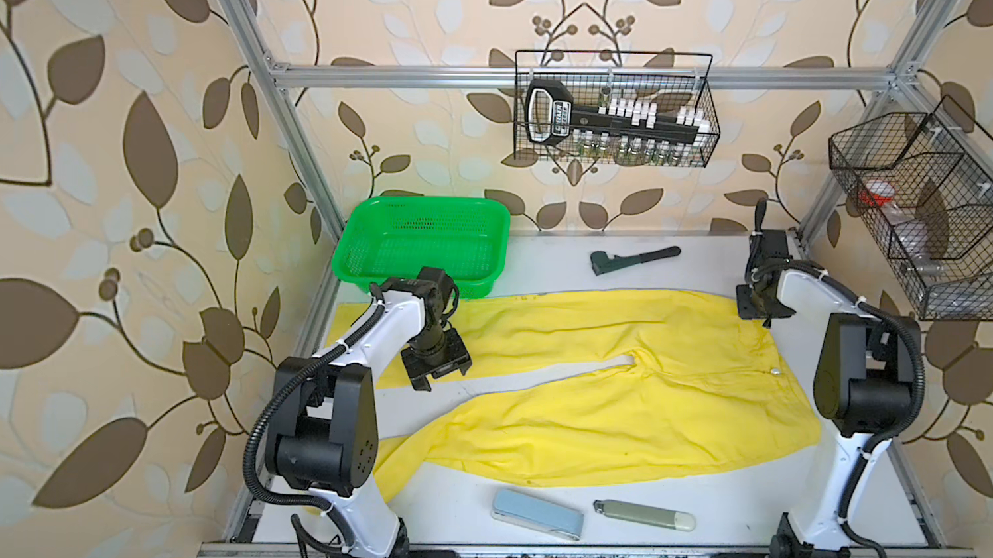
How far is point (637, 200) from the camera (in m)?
1.189
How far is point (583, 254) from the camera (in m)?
1.228
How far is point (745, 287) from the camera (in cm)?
94.9
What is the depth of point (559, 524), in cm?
76.5
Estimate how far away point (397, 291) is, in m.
0.665
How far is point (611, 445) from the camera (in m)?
0.873
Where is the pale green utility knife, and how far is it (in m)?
(683, 521), 0.799 m
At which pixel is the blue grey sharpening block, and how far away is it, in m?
(512, 504), 0.784 m
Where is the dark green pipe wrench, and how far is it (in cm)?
(601, 262), 116.0 cm
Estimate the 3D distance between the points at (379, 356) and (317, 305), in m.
0.697
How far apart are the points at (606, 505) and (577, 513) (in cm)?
6.1
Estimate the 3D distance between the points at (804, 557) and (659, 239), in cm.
75.4
